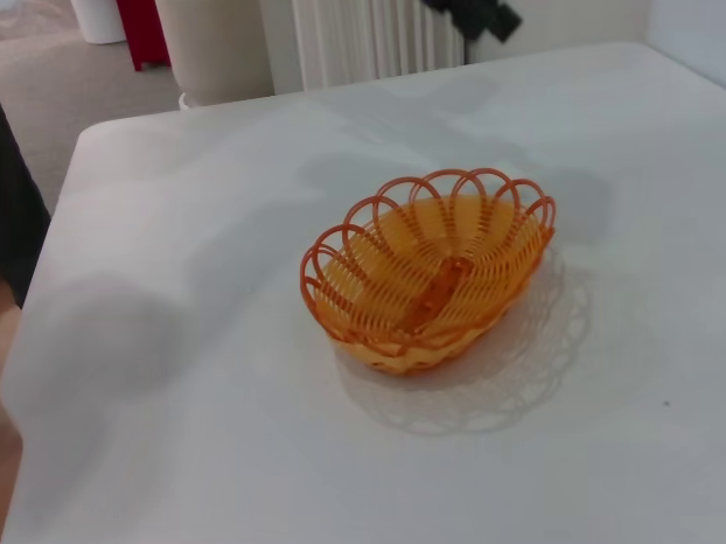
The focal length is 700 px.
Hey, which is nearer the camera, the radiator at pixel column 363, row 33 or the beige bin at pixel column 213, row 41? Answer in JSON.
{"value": "radiator"}
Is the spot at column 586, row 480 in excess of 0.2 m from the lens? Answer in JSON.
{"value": true}
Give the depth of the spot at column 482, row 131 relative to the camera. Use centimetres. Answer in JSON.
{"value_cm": 62.4}
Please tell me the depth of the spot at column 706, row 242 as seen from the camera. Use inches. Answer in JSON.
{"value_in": 17.7}
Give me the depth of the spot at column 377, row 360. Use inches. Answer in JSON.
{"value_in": 14.3}
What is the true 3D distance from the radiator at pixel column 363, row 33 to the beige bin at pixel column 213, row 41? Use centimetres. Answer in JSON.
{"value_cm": 42.8}
